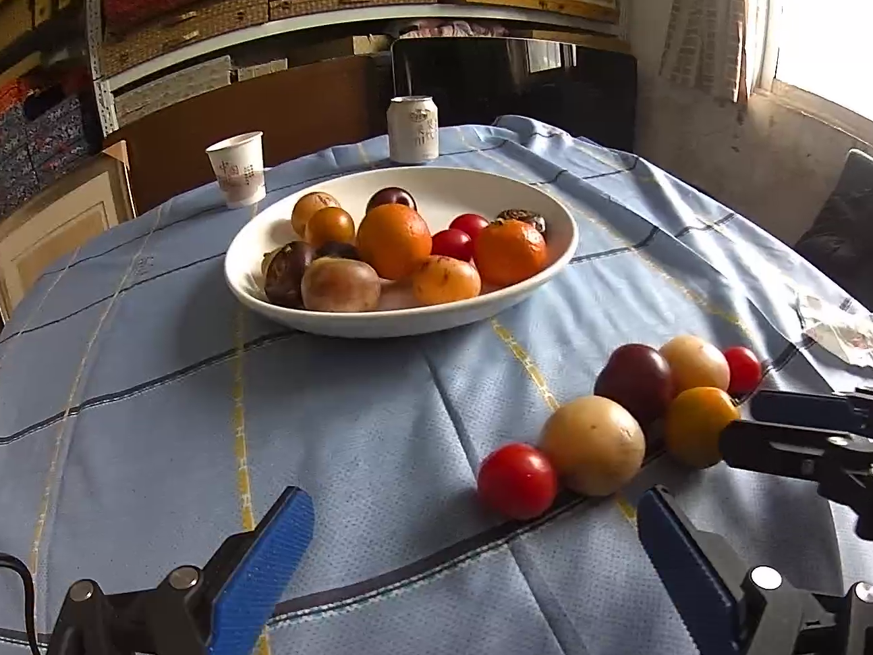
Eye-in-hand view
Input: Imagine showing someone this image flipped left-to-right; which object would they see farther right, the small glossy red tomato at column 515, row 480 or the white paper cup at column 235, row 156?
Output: the white paper cup
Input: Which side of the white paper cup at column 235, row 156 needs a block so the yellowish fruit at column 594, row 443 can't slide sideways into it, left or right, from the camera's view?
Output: right
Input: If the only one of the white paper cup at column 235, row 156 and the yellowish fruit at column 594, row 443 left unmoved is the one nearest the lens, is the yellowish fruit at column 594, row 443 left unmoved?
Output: yes
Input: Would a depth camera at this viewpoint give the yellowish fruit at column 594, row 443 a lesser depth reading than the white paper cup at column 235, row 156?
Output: yes
